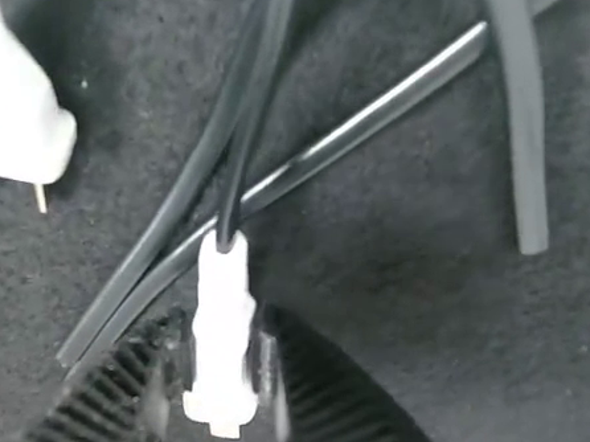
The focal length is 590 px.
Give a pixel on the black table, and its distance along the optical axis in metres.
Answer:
(458,375), 0.128 metres

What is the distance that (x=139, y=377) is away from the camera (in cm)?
10.6

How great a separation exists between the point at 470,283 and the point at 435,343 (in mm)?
16

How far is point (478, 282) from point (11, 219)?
90 mm

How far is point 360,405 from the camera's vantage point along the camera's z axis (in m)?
0.099

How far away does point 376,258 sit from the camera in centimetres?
11.3

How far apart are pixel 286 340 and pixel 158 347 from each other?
25mm

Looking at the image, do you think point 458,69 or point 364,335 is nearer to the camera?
point 458,69

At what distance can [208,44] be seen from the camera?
9.3 centimetres

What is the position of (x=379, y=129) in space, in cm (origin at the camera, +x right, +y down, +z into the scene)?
(1.4, -1.5, 9.9)

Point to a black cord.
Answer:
(254, 110)

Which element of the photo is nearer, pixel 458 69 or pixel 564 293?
pixel 458 69

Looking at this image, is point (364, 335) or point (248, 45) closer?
point (248, 45)

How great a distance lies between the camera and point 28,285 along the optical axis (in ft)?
0.397

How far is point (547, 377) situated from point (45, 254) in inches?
4.17

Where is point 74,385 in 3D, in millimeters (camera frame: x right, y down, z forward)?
(-39, 29, 103)

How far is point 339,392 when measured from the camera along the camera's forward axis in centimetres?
10.3

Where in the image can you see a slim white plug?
[221,342]

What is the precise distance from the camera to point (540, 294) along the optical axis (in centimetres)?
11.5

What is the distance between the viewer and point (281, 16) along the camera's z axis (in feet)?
0.283
